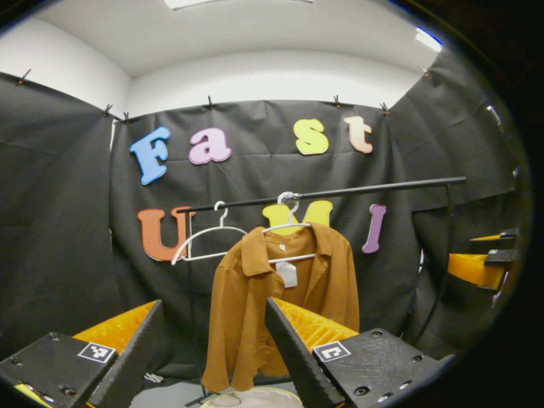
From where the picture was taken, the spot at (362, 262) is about 37.6 in away.
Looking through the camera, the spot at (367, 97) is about 53.2 in away.
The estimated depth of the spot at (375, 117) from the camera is 39.6 in.
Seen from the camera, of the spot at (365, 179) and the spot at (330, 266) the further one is the spot at (365, 179).
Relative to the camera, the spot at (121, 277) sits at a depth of 31.2 in.
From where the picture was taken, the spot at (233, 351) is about 16.0 in away.
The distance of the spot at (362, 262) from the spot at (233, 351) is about 31.1 in.
